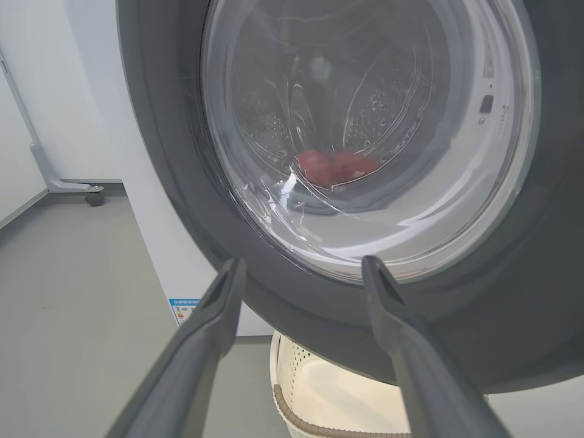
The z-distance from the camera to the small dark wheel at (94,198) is 39.0 inches.
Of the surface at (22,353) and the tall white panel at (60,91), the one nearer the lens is the surface at (22,353).
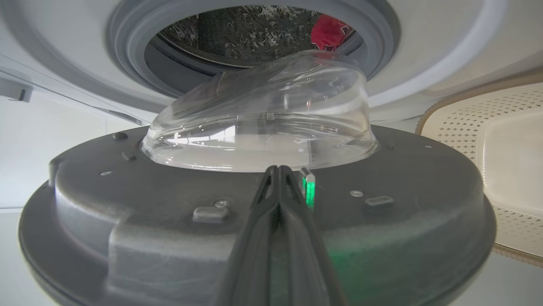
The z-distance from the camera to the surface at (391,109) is 15.0 inches.
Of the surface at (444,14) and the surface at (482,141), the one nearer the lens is the surface at (444,14).
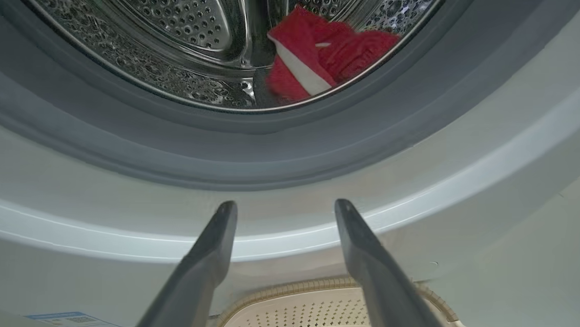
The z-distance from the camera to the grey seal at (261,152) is 6.2 inches.
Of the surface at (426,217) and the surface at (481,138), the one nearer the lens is the surface at (481,138).
